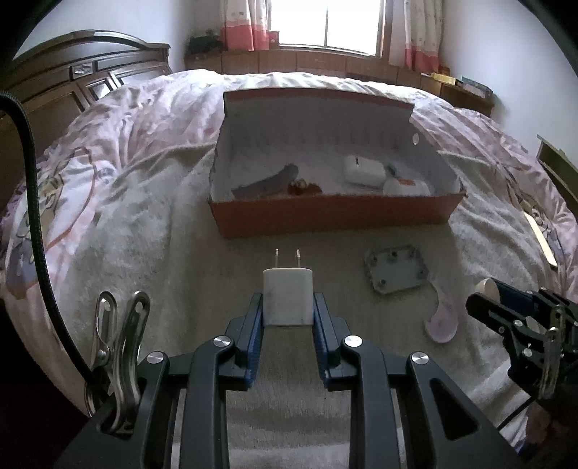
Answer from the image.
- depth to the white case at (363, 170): 242 millimeters.
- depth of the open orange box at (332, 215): 196 millimeters.
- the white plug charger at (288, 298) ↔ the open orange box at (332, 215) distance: 112 millimeters.
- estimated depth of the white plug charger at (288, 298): 105 millimeters.
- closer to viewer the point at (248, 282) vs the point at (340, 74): The point at (248, 282).
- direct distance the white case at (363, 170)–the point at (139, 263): 261 millimeters.
